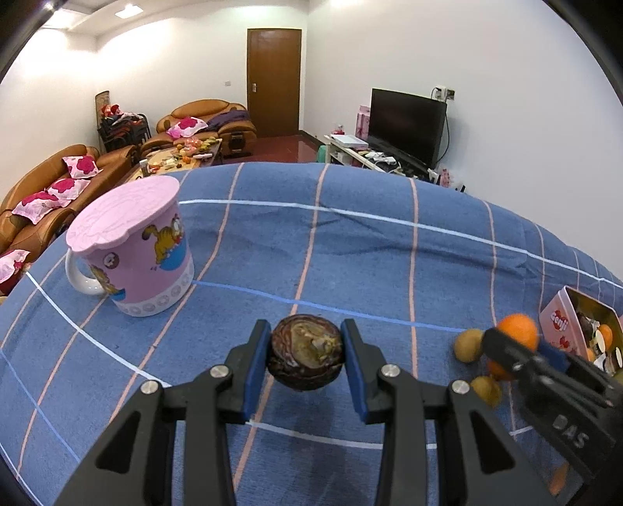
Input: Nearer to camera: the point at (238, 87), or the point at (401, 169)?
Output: The point at (401, 169)
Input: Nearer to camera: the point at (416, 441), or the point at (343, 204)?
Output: The point at (416, 441)
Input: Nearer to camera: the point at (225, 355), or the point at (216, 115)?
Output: The point at (225, 355)
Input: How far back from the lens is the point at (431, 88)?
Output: About 109.8 centimeters
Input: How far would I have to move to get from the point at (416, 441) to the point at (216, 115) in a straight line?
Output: About 367.2 centimeters
